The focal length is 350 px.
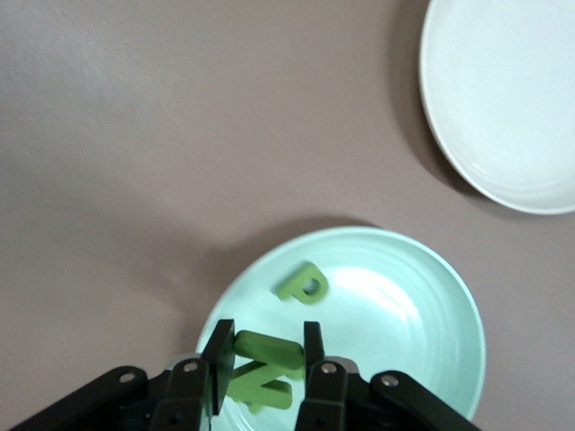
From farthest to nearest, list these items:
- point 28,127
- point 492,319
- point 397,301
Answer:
point 492,319 > point 397,301 > point 28,127

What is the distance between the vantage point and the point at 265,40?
222 mm

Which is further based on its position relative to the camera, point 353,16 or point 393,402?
point 353,16

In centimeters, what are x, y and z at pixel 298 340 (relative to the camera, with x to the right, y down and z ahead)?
(0.6, 8.4, 24.1)

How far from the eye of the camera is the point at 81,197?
0.211m

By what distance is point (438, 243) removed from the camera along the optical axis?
0.853 feet

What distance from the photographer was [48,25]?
0.199 meters

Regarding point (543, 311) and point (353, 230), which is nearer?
point (353, 230)

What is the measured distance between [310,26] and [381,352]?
0.763 feet

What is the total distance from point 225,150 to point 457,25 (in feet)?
0.599

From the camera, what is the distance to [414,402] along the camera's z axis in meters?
0.099

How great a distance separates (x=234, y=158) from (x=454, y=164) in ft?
0.486

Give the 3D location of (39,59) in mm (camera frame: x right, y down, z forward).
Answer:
(-145, -92, 200)

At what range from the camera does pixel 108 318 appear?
0.722 feet

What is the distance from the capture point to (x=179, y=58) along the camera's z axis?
21.3 centimetres

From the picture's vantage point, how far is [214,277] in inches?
9.07

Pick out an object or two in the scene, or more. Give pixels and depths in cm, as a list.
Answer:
- green plate (423, 296): 25.4 cm
- green letter (268, 349): 14.9 cm

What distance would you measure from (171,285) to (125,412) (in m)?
0.126
